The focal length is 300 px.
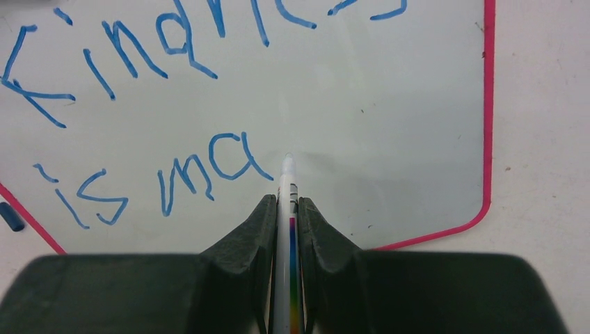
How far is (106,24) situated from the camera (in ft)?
0.557

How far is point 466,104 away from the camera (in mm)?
200

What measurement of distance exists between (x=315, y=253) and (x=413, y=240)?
0.208 m

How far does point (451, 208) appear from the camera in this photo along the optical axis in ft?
0.793

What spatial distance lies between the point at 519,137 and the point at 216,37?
0.932 feet

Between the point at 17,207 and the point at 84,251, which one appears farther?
the point at 84,251

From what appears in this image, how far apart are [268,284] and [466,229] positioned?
0.745 ft

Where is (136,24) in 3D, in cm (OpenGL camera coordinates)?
(-8.9, 8.1, -17.1)

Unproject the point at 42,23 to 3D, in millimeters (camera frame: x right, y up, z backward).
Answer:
(-141, 81, -168)

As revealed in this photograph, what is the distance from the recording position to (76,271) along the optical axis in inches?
1.25

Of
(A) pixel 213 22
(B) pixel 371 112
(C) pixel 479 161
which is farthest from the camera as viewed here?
(C) pixel 479 161

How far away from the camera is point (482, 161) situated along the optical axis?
0.221 m

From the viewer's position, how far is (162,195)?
226 mm

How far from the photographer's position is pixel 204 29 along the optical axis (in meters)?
0.173

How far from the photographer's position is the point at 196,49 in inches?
7.01

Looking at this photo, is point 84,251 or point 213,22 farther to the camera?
point 84,251
